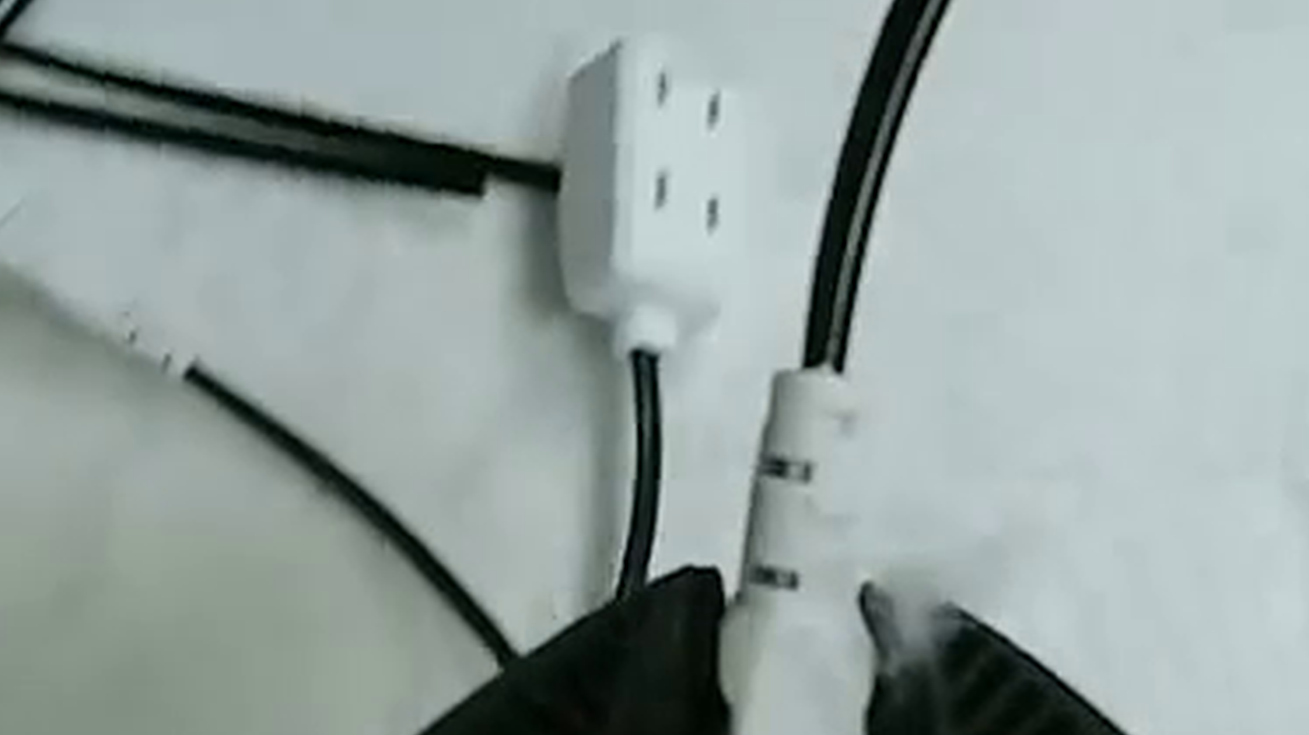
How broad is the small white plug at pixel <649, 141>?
about 0.031 meters

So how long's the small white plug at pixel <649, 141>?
about 0.055 meters

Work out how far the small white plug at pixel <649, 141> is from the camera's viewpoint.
about 0.276 meters

